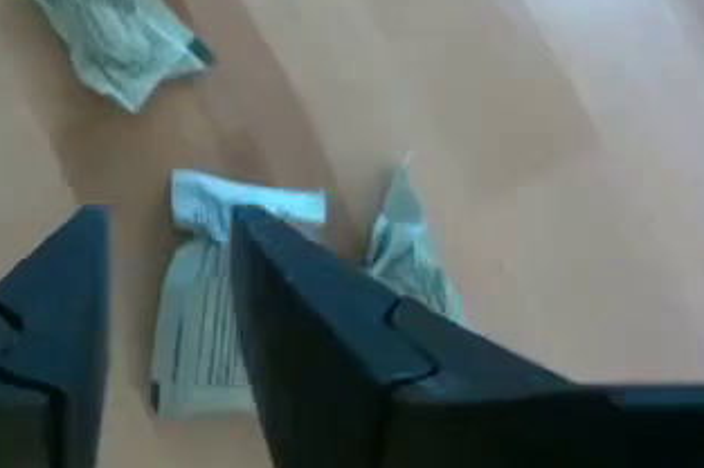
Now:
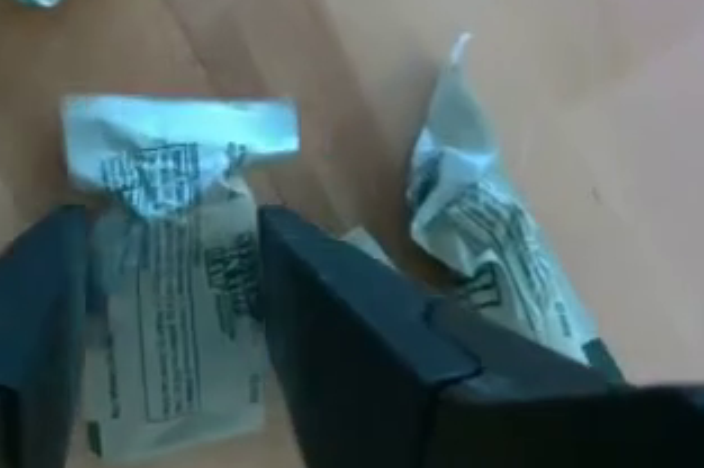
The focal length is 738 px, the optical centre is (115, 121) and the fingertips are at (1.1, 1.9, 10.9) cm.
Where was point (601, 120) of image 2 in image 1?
[504, 215]
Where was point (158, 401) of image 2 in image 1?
[205, 372]
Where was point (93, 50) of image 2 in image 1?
[156, 144]
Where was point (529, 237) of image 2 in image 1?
[447, 290]
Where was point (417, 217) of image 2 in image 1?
[373, 268]
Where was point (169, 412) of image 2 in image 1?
[212, 381]
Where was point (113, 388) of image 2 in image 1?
[176, 359]
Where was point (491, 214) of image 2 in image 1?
[423, 272]
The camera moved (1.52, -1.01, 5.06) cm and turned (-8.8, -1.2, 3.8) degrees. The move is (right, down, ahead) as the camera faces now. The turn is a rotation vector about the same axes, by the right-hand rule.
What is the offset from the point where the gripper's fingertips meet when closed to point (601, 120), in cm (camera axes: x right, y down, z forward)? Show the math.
Same point in image 1: (504, 215)
Lens distortion: small
Corrected for the turn = (504, 215) rotated by (8.8, 1.2, -3.8) degrees = (524, 75)
Disparity in x = 524 - 601 = -77 px
Pixels from centre = 524 - 115 = 409 px
Depth = (focal length · move right - pixels from centre · move ahead) / disparity = (738 · 1.52 - 409 · 5.06) / (-77) = (1121.76 - 2069.54) / (-77) = -947.78 / (-77) = 12.3 cm
Right of the camera = (x - centre x) · depth / focal length = (601 - 115) · 12.3 / 738 = 8.1 cm
Down from the camera = (y - centre y) · depth / focal length = (120 - 121) · 12.3 / 738 = 0.0 cm
From the fingertips = (right, down, depth) - fingertips = (8.1, 0.0, 12.3) - (1.1, 1.9, 10.9) = (7.0, -1.9, 1.4) cm
Between the fingers? no
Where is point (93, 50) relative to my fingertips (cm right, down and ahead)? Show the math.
Same point in image 1: (156, 144)
Lens distortion: small
Corrected for the turn = (156, 144) rotated by (8.8, 1.2, -3.8) degrees = (170, 27)
Disparity in x = 170 - 93 = 77 px
Pixels from centre = 170 - 115 = 55 px
Depth = (focal length · move right - pixels from centre · move ahead) / disparity = (738 · 1.52 - 55 · 5.06) / 77 = (1121.76 - 278.3) / 77 = 843.46 / 77 = 11.0 cm
Right of the camera = (x - centre x) · depth / focal length = (93 - 115) · 11.0 / 738 = -0.3 cm
Down from the camera = (y - centre y) · depth / focal length = (50 - 121) · 11.0 / 738 = -1.1 cm
From the fingertips = (right, down, depth) - fingertips = (-0.3, -1.1, 11.0) - (1.1, 1.9, 10.9) = (-1.4, -3.0, 0.1) cm
Between the fingers? no
